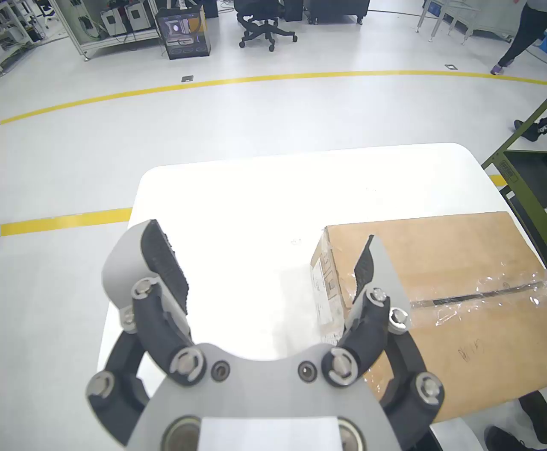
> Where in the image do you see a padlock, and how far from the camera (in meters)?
padlock not found
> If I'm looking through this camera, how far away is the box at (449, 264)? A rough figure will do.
0.3 metres
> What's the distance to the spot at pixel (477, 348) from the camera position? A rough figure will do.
0.2 metres
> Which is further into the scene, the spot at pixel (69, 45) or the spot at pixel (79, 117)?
the spot at pixel (69, 45)
